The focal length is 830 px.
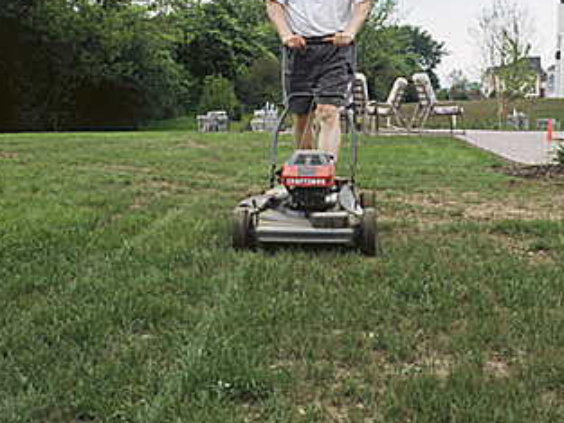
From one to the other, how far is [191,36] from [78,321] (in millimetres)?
38751

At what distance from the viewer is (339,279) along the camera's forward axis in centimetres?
403

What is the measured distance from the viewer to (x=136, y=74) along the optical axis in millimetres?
38261

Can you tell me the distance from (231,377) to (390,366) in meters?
0.55

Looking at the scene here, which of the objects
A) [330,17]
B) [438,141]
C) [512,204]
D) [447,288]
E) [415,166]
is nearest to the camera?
[447,288]

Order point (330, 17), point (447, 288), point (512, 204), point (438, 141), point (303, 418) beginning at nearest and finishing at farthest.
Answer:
1. point (303, 418)
2. point (447, 288)
3. point (330, 17)
4. point (512, 204)
5. point (438, 141)

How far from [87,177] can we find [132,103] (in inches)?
1226

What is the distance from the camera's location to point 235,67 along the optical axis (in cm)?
4609

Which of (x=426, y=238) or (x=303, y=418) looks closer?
(x=303, y=418)

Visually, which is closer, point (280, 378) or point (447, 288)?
point (280, 378)

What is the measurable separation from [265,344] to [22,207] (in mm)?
3784

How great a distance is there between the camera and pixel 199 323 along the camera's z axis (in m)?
3.33

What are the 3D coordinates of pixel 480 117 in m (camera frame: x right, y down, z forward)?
(7.17, -3.39, 29.34)

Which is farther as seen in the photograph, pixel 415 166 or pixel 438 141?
pixel 438 141

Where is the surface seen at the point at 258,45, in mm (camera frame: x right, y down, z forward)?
(-1381, -10094, 50180)

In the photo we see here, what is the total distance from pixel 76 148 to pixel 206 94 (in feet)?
81.9

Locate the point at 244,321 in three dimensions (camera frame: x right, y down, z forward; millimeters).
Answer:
(-141, 425, 3333)

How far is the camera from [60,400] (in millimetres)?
2596

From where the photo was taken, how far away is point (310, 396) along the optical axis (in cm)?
263

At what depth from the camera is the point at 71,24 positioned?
115 feet

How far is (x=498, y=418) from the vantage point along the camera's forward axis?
236 cm

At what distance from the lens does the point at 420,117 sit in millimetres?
20442

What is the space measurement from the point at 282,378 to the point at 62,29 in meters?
34.0
